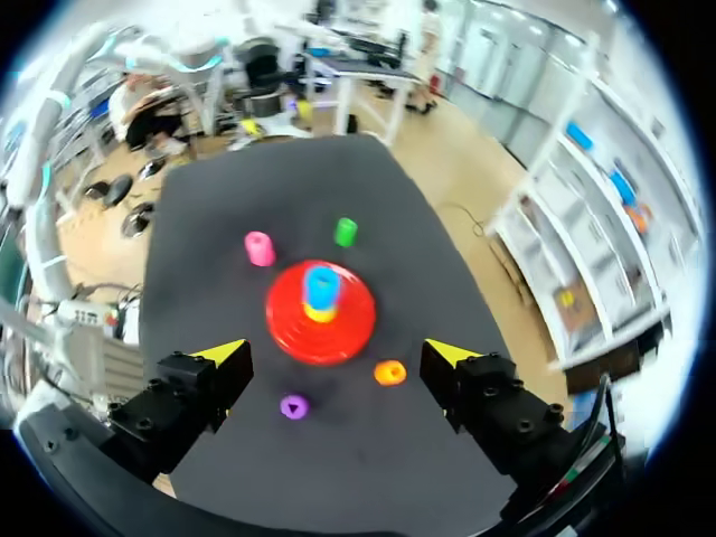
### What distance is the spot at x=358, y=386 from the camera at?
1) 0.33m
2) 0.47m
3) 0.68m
1

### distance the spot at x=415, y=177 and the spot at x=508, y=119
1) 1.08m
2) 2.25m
2

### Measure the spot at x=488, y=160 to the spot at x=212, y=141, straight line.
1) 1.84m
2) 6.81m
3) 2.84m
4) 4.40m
3

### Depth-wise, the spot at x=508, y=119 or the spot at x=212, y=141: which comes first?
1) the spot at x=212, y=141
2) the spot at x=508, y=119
1

